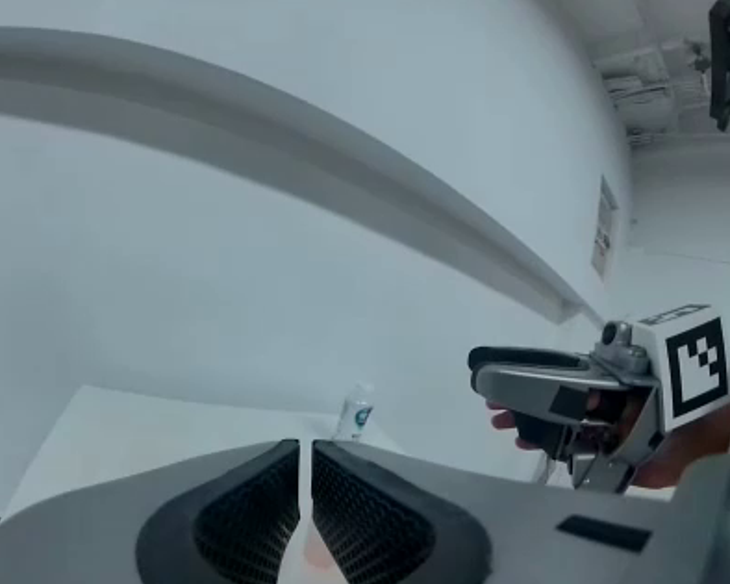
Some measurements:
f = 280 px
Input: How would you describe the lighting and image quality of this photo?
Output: The image is soft and slightly hazy, with dim, cool-toned lighting and strong wide-angle distortion.
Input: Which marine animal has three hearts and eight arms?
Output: The octopus
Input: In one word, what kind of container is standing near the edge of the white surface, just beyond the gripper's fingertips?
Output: Bottle
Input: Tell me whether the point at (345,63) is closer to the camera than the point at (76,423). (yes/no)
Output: No
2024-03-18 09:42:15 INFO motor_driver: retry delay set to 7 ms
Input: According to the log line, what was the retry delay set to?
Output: The retry delay was set to 7 ms.
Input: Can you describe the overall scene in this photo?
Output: A gripper with dark, textured fingertips points toward a white surface in a plain, pale room. On the right, a hand holds another gripper-like device carrying a black-and-white square marker. A ledge or beam looks curved as it crosses the pale wall.
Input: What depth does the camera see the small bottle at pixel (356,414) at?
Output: Roughly 60.4 centimetres
